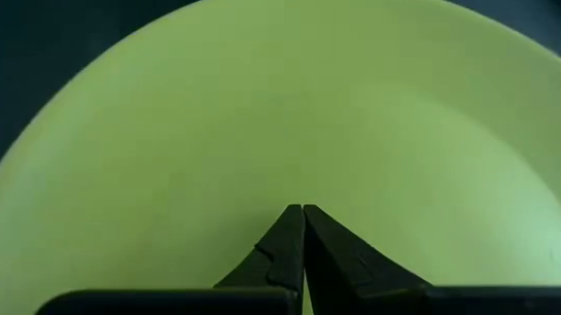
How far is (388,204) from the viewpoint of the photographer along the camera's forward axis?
0.13 metres

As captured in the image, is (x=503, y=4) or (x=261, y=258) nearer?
(x=261, y=258)

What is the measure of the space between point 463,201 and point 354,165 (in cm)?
4.6

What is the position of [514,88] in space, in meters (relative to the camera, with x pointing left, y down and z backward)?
(-0.101, -0.030, -0.146)

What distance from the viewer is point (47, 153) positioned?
9.9 cm

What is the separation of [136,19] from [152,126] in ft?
0.18

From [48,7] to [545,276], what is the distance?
218 mm

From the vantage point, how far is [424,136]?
0.452 feet

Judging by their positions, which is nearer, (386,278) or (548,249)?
(386,278)

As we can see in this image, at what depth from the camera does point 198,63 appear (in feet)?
0.39

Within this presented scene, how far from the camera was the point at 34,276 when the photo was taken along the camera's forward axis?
0.299 ft

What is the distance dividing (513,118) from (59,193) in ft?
0.58

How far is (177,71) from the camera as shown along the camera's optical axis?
11.6 cm

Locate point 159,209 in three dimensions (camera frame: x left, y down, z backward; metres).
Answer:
(0.041, 0.017, -0.110)

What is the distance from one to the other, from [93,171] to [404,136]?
0.11 m

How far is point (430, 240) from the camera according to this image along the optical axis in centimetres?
12.4

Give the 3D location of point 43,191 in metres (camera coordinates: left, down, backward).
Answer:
(0.070, 0.010, -0.097)

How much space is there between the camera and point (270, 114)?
126 millimetres

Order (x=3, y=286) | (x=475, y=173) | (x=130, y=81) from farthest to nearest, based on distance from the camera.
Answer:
(x=475, y=173)
(x=130, y=81)
(x=3, y=286)

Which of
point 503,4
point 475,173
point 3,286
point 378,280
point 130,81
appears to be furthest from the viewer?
point 503,4

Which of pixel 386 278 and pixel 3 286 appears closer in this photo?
pixel 386 278

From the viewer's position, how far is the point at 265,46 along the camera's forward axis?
0.12 metres

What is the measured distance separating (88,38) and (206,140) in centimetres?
6.5
